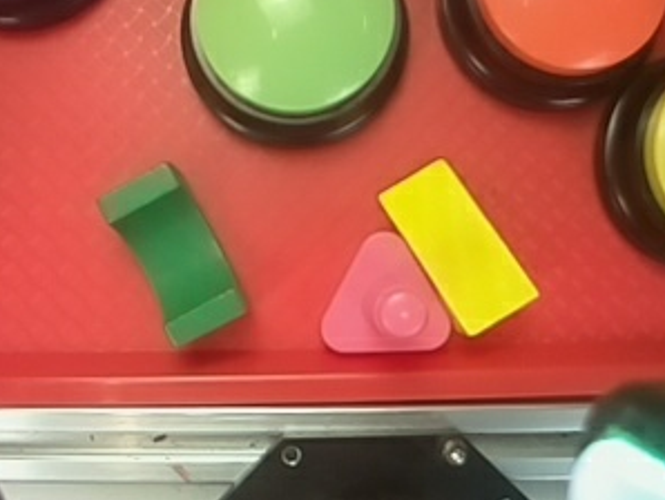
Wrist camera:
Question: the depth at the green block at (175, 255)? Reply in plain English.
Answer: Close to 26.0 cm.

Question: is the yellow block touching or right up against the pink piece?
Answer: yes, right up against it

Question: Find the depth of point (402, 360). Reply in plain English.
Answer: Roughly 27.4 cm.

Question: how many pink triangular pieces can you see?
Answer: there's just one pink triangular piece.

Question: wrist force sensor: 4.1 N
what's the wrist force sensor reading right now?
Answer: the wrist force sensor is reading 4.1 N.

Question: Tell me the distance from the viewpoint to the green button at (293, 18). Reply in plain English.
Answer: Somewhere near 25.3 cm.

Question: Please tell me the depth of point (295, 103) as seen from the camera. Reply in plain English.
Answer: Roughly 25.6 cm.

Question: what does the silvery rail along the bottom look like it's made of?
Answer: metal, probably aluminium

